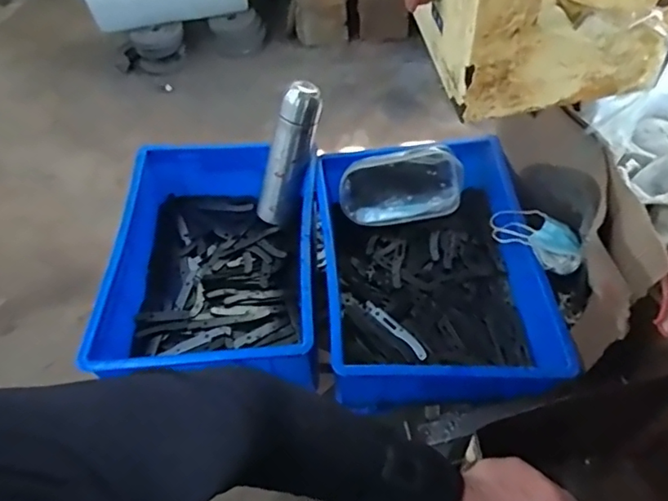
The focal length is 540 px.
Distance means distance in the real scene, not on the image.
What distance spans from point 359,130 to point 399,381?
1273mm

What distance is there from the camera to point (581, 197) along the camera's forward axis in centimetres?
68.2

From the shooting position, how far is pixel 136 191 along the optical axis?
86.2 cm

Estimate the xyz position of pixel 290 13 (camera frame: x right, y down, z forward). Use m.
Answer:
(-0.174, -0.942, 2.151)

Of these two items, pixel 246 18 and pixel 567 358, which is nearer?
pixel 567 358

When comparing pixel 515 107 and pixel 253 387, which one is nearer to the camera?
pixel 253 387

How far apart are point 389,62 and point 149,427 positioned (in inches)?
77.22

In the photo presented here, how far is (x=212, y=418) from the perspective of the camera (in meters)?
0.334

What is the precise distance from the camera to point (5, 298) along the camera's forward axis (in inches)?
67.59

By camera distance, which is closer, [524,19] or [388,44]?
[524,19]

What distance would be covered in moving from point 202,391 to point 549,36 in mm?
397

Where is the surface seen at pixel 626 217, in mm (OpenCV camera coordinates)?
(298, -34, 551)

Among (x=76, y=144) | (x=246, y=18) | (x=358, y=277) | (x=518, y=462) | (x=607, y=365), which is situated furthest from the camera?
(x=246, y=18)

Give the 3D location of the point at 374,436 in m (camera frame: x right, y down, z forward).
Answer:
(0.032, 0.145, 0.422)

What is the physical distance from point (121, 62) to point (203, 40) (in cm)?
34.4

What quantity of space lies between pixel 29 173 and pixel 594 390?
189.7 centimetres

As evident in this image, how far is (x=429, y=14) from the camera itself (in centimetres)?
55.6

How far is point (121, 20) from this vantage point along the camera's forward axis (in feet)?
6.838

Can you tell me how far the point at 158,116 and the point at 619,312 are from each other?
1810mm

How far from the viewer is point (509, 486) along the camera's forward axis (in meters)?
0.461

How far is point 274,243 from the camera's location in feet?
2.989

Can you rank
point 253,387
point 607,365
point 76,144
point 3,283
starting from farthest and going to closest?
point 76,144 → point 3,283 → point 607,365 → point 253,387

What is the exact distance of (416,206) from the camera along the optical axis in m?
0.881
